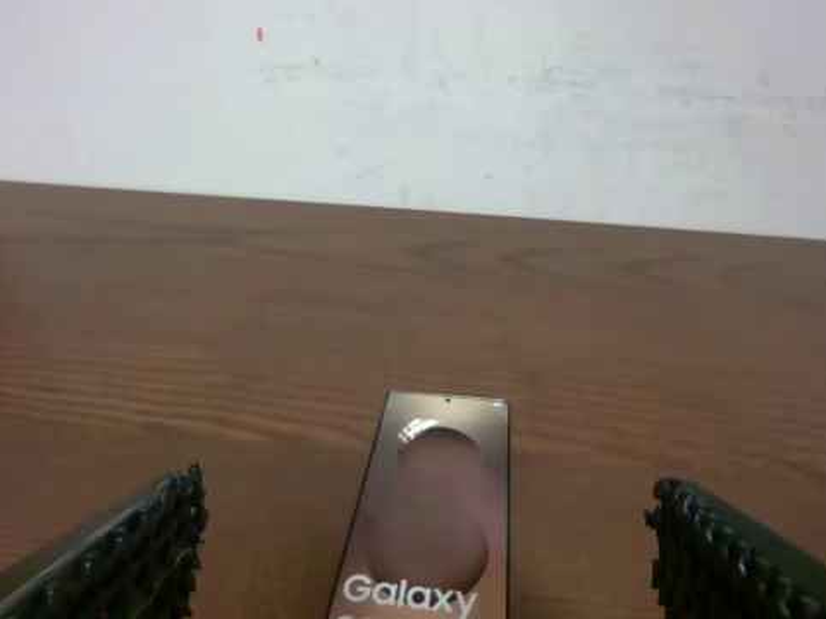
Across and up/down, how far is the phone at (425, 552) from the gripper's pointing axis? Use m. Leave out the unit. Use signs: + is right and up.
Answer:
(-0.008, -0.143)
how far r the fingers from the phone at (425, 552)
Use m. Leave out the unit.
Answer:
0.182
